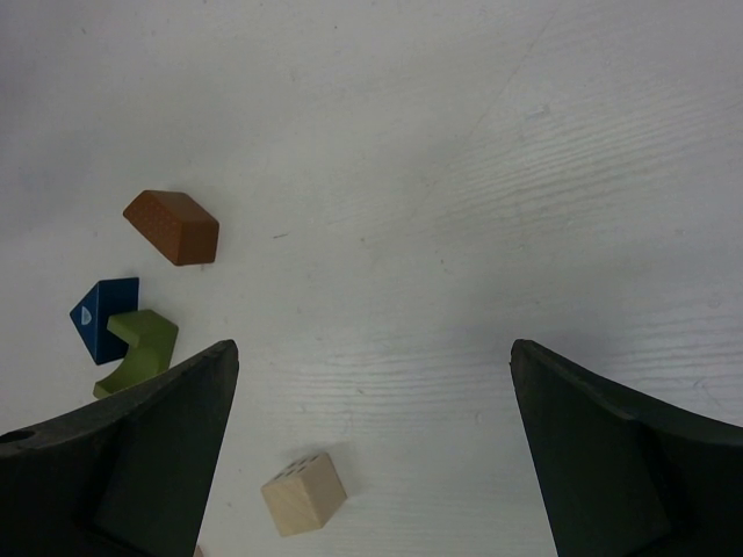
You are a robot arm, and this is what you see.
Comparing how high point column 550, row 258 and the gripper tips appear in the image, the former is higher.
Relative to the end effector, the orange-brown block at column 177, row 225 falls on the left.
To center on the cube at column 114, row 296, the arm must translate left.
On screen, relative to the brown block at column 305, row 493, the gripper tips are higher.
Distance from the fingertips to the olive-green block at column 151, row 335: 0.193 meters.
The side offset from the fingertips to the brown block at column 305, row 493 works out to 0.037 meters left.
